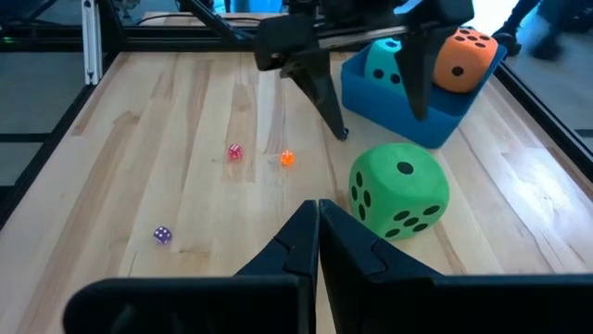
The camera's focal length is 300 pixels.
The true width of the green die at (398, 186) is 98 mm.
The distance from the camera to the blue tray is 442 mm.
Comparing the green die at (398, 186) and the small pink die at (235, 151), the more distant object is the small pink die.
